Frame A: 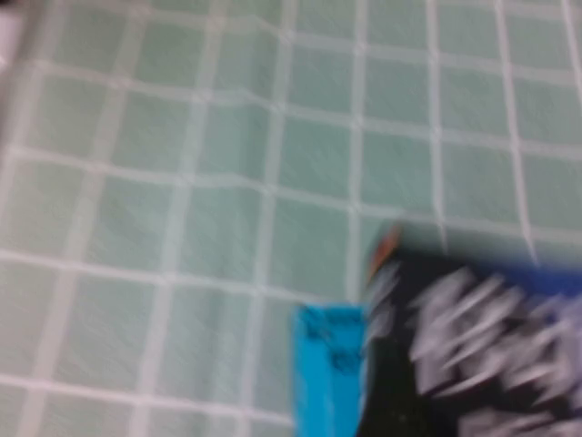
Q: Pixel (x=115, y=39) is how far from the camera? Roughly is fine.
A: 30 cm
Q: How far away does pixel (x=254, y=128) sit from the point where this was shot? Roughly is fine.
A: 27 cm
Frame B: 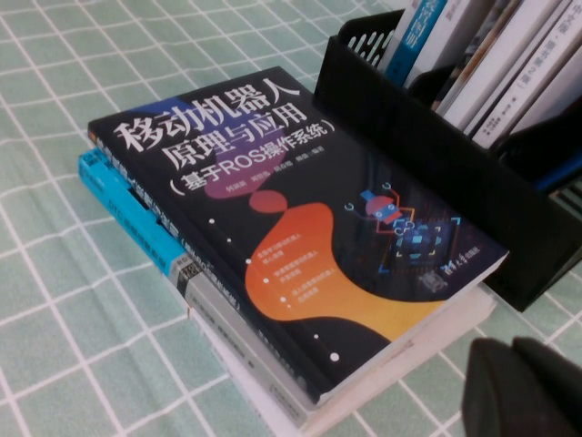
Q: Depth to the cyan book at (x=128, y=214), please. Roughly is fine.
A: 33 cm
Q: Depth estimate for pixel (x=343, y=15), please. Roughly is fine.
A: 58 cm
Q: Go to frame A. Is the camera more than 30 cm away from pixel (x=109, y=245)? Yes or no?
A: no
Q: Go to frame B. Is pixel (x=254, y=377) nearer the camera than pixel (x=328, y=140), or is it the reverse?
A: pixel (x=254, y=377)
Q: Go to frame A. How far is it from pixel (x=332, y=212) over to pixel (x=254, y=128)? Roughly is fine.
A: 6 cm
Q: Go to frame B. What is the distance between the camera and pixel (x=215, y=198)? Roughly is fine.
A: 32 cm
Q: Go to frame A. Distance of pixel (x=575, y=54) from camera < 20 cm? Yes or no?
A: no
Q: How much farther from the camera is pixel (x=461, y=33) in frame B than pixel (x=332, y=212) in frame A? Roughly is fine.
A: 13 cm
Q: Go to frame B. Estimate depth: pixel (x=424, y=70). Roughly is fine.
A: 40 cm
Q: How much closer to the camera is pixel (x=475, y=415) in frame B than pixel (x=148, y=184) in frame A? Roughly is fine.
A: 15 cm
